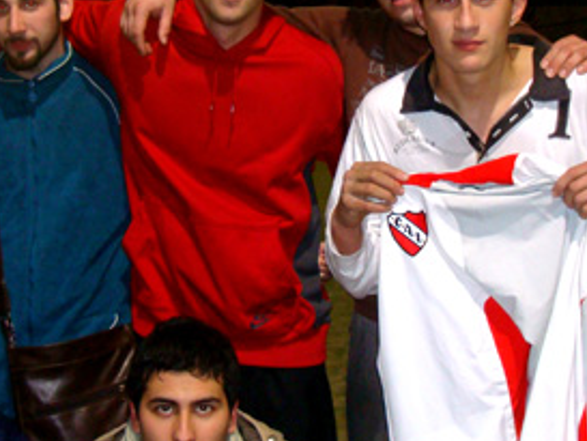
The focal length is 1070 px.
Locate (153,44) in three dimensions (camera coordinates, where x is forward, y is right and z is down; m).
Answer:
(3.09, -0.40, -0.51)

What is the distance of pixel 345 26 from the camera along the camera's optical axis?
323 cm

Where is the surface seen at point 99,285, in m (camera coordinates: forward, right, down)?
(3.10, -0.57, 0.19)

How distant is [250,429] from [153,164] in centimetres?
82

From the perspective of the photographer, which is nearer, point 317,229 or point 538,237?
point 538,237

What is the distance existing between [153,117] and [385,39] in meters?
0.71

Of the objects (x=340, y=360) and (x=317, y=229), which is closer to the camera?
(x=317, y=229)

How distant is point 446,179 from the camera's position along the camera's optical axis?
8.79 feet

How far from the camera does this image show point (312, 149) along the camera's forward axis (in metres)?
3.13

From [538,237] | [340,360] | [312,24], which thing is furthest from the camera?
[340,360]

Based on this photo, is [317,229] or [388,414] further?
[317,229]

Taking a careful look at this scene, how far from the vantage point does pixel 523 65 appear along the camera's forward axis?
2.74 meters

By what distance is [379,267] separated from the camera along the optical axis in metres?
2.79

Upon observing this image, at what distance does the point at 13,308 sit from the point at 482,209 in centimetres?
134

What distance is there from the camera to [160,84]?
10.0 ft

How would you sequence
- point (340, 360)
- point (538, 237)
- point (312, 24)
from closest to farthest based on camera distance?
1. point (538, 237)
2. point (312, 24)
3. point (340, 360)

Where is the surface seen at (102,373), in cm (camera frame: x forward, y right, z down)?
(307, -56, 44)

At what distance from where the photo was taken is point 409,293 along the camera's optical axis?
2.75 metres

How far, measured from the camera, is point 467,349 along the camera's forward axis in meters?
2.73

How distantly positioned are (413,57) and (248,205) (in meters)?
0.63

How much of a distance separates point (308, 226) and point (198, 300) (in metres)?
0.39

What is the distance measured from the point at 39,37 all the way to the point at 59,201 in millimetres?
463

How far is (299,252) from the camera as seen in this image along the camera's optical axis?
10.4ft
